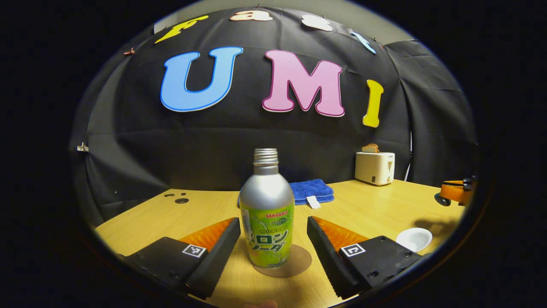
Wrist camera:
Prompt: How far away from the viewer does the point at 220,197 sit?
Response: 467 millimetres

Prompt: I need to know which of the point at 214,221 and the point at 238,248 is farther from the camera.
Response: The point at 214,221

Prompt: Is the point at 356,242 in excess of 30 millimetres from the lens?
Response: Yes

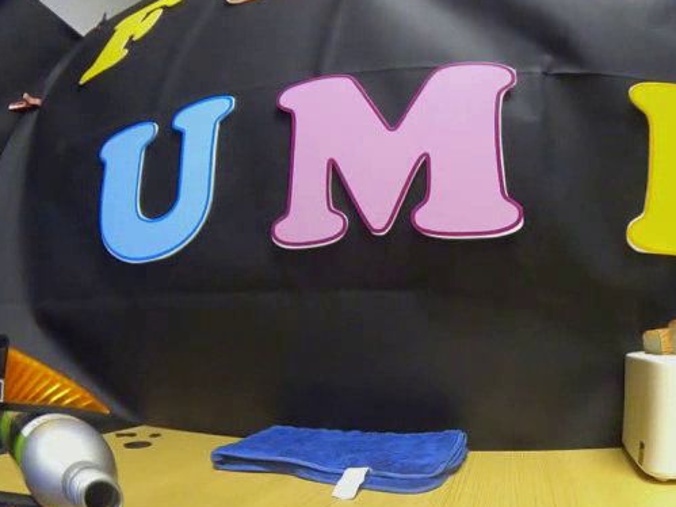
Prompt: How far away from the viewer does the blue cloth at 343,458 sit?
Response: 540 millimetres

Prompt: I need to know which of the point at 362,503 and the point at 394,342 is farther from the camera.
Response: The point at 394,342

Prompt: Is the point at 214,208 in excess of 1000 millimetres from the lens?
Response: No

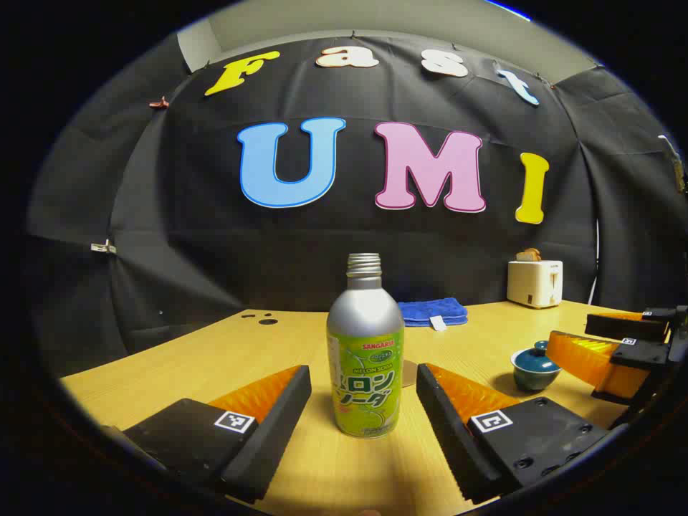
Prompt: How far away from the viewer does the teacup at 534,368 sit?
Response: 156 millimetres

Prompt: I need to know which of the round coaster at 410,373 and the point at 469,223 is farther from the camera.
Response: The point at 469,223

Prompt: Is the point at 456,150 in excess of 250 millimetres from the lens?
Response: Yes

